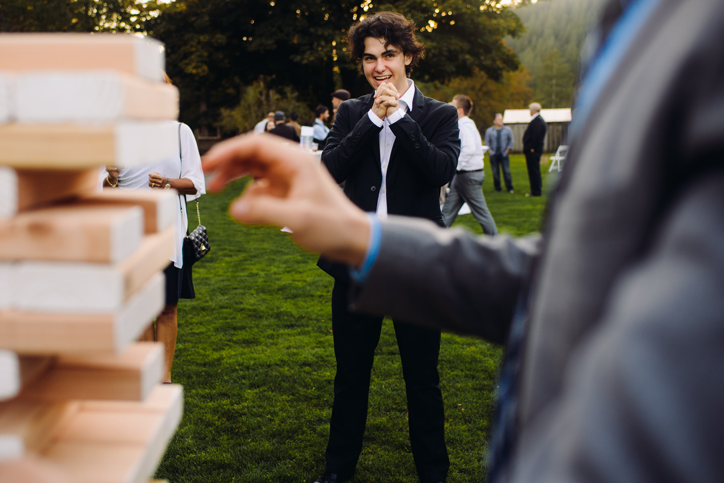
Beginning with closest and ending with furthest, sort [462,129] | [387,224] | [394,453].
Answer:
[387,224]
[394,453]
[462,129]

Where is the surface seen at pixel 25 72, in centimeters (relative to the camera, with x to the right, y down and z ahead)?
(-47, -23, 83)

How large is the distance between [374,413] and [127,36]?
339 centimetres

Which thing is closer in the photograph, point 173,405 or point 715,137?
point 715,137

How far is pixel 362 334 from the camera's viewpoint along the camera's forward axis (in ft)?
9.39

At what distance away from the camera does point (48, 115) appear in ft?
2.68

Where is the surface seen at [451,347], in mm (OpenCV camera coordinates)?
(758, 897, 5074)

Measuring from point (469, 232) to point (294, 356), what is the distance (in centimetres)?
394

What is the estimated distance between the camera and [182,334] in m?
5.39

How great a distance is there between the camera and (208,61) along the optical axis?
2309 centimetres

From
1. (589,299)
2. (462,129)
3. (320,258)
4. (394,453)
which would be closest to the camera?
(589,299)

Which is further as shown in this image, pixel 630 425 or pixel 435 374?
pixel 435 374

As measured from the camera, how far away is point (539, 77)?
260 feet

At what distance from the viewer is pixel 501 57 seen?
25.7 m

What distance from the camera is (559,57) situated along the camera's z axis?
79000 mm

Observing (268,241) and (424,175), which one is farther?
(268,241)

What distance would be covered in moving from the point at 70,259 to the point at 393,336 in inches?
181

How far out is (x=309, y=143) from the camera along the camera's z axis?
37.2ft

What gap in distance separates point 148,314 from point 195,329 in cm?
471

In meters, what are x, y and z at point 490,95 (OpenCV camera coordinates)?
(11.88, -13.56, 55.59)

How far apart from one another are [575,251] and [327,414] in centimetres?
350

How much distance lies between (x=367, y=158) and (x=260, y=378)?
2.25 metres

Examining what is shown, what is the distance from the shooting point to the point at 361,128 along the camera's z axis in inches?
111
